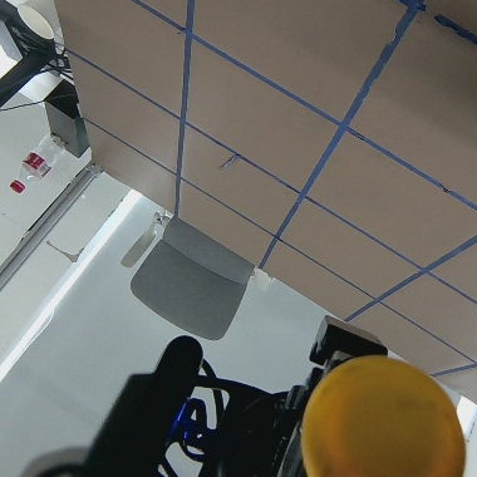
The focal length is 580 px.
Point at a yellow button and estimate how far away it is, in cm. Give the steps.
Pixel: (379, 419)
Opposite edges: (304, 416), (456, 416)
Size in pixels = 456 - 304 = 152 px
Physical size ~ 3.7 cm
Distance from the camera = focal length * physical size / size in pixels = 580 * 3.7 / 152 = 14.1 cm
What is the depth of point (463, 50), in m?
0.563
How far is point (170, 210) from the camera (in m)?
1.406
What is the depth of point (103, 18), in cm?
86.0
